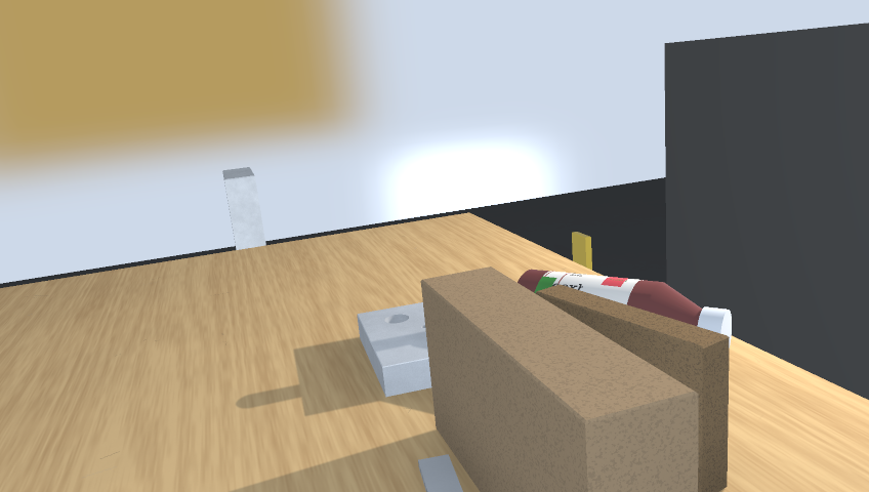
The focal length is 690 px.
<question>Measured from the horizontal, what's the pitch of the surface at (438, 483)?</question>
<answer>0°</answer>
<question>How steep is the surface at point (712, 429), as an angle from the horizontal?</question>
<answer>90°</answer>
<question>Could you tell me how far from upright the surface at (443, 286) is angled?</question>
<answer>90°</answer>
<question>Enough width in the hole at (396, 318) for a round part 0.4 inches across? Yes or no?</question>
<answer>Yes</answer>
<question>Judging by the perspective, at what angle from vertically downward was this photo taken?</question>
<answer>75°</answer>
